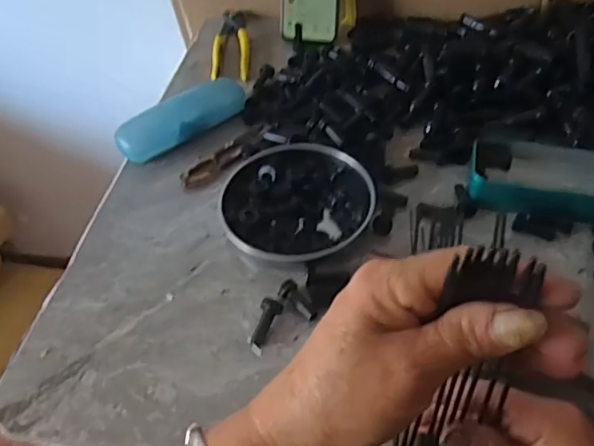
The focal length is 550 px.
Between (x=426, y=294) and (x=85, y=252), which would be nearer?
(x=426, y=294)

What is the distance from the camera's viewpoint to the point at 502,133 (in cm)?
56.2

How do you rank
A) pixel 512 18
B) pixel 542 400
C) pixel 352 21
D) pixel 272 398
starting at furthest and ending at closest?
pixel 352 21
pixel 512 18
pixel 542 400
pixel 272 398

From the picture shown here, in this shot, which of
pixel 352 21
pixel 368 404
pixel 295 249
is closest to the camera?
pixel 368 404

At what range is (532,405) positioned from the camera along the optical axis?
27.4 cm

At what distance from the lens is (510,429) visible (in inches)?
10.91

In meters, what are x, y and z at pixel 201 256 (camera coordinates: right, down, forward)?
(-0.085, 0.029, 0.503)

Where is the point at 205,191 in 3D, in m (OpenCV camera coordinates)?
(-0.093, -0.033, 0.571)

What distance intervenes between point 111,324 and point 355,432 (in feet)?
1.013

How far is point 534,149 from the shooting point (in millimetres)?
540

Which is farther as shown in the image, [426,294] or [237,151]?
[237,151]

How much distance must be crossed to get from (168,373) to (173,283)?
8.8 centimetres

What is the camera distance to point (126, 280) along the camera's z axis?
0.495m

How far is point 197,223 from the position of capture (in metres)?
0.547

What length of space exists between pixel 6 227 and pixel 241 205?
35.73 inches

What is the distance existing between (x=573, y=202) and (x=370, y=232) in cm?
19.6

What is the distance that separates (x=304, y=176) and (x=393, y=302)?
323mm

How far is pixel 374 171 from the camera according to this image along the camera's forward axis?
1.817 ft

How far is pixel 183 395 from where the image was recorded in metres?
0.414

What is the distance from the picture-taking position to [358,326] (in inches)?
8.67

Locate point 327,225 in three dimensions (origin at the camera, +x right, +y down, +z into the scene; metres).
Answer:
(0.030, 0.002, 0.534)

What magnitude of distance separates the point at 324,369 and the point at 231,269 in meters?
0.280

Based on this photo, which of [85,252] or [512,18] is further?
[512,18]
